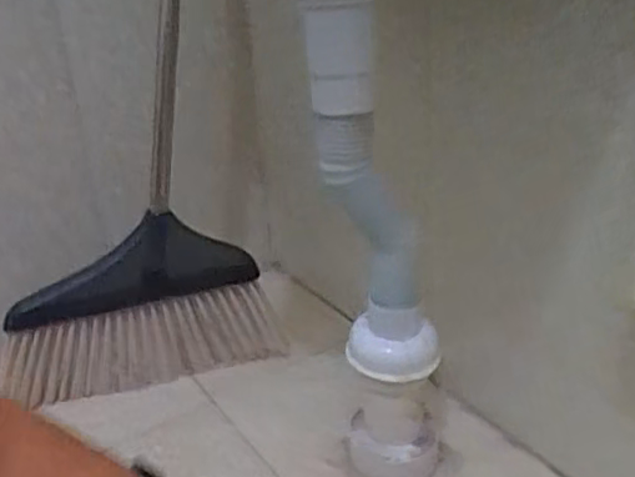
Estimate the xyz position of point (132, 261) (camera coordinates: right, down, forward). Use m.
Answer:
(-0.184, 0.023, 0.728)

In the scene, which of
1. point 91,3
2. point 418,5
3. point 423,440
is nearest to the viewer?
point 418,5

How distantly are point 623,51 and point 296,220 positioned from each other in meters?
0.571

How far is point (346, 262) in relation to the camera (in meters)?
1.027

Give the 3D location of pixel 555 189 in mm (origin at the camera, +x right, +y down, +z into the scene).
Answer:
(175, -36, 542)

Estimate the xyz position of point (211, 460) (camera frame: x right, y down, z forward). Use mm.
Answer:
(-94, 195, 652)

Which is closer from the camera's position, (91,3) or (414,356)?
(414,356)

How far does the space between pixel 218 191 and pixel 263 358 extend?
275mm

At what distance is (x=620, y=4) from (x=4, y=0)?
55.1cm

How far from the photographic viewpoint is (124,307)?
74.1 centimetres

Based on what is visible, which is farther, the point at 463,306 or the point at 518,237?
the point at 463,306

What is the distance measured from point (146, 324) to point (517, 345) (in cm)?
36.2

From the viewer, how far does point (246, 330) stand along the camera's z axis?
0.771 m

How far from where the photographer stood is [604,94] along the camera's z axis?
18.49 inches

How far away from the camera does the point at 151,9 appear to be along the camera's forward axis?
69.0 centimetres

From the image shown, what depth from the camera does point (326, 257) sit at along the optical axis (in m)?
1.018

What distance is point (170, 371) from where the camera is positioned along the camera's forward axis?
30.52 inches

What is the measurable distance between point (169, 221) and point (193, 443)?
21.3 centimetres

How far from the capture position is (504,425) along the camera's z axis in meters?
0.657

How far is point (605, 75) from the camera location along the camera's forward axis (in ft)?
1.538

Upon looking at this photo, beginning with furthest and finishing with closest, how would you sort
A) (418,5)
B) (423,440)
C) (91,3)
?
(91,3) → (423,440) → (418,5)

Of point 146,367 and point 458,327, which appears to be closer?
point 458,327

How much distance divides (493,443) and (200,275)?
32.0 cm
